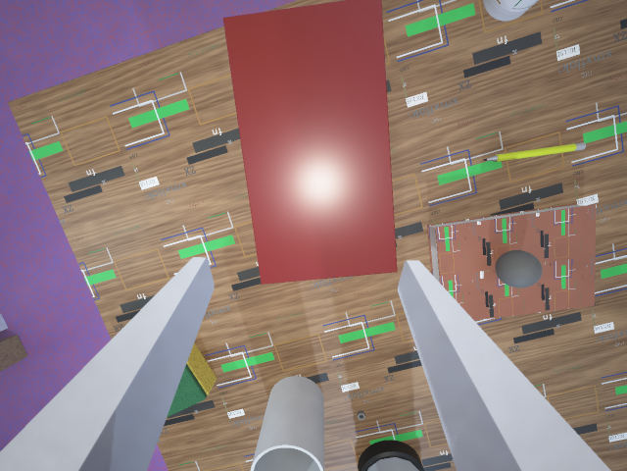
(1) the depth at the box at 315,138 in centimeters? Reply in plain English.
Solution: I'd estimate 22.2 centimeters.
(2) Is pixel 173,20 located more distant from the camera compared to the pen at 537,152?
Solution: yes
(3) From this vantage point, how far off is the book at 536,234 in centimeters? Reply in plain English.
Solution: 29.6 centimeters.
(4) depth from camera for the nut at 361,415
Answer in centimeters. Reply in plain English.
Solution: Depth: 36.8 centimeters.
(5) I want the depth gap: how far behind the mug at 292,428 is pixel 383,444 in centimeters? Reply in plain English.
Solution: Close to 8.7 centimeters.
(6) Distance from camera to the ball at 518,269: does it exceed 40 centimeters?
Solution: no
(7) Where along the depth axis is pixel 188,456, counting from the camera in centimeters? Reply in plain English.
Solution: The depth is 38.9 centimeters.
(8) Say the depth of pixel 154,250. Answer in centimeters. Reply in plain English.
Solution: 33.9 centimeters, roughly.
